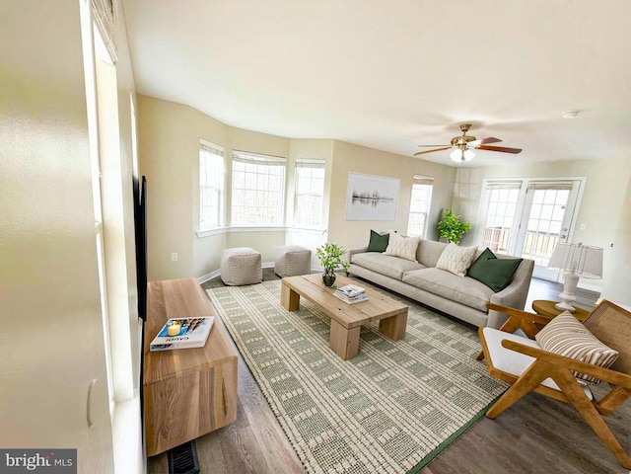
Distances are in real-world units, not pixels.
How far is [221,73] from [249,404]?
8.95ft

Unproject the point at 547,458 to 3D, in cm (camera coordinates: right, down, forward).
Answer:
(134, 128, 148)

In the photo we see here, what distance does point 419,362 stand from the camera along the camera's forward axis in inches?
88.2

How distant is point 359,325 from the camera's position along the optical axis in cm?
220

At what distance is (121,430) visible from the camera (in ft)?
3.52

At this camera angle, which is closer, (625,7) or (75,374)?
(75,374)

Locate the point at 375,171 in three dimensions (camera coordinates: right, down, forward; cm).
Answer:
(119, -131, 514)

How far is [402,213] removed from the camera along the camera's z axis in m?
5.81

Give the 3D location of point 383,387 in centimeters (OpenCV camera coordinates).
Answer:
(51, 113, 194)

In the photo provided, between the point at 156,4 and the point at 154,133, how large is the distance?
1907 millimetres

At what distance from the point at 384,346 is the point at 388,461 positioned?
112 cm

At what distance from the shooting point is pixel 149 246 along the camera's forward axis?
3.28 meters

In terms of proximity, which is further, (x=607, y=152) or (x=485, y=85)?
(x=607, y=152)

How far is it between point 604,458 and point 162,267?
427 cm

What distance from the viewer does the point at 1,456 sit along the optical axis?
27 cm

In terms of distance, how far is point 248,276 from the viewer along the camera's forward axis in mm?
3760

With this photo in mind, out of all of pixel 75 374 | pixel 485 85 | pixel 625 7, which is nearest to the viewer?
pixel 75 374

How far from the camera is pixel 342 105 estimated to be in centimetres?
289

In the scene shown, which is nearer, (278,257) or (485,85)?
(485,85)

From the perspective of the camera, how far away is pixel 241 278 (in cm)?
372

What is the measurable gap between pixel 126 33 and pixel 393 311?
9.87 feet

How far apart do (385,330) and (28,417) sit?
2666 mm

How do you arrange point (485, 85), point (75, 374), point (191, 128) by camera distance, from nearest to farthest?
point (75, 374)
point (485, 85)
point (191, 128)
